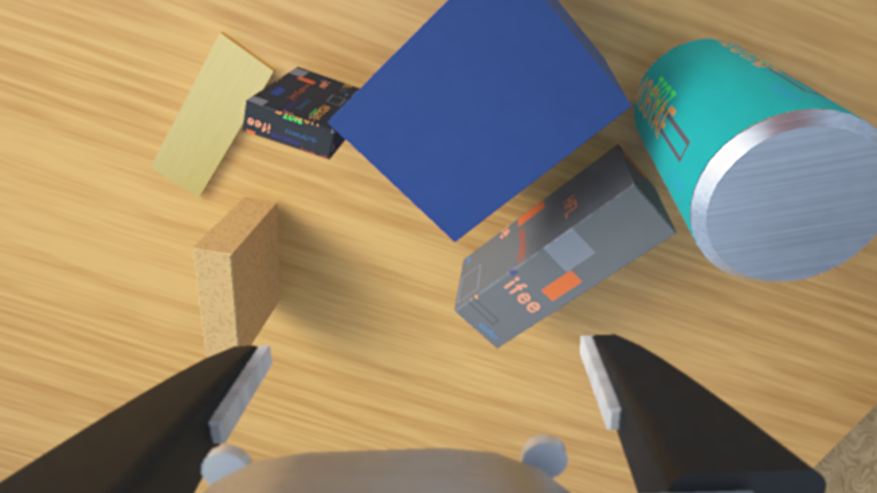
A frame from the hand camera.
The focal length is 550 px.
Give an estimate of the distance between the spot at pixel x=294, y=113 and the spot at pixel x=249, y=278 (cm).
11.7
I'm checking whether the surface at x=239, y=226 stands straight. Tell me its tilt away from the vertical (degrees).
0
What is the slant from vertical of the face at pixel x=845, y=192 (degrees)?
90
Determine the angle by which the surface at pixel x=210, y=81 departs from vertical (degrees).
90
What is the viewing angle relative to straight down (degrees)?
33
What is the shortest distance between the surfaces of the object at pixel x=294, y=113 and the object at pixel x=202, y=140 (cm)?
1.1
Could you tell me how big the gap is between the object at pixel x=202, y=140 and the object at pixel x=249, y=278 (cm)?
2.1
